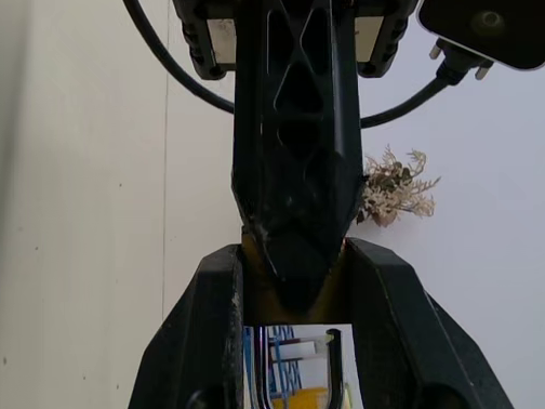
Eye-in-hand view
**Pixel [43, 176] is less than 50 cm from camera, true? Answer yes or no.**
Yes.

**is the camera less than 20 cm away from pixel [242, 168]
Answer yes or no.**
Yes.

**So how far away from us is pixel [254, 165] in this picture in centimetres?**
8.9 cm, roughly.

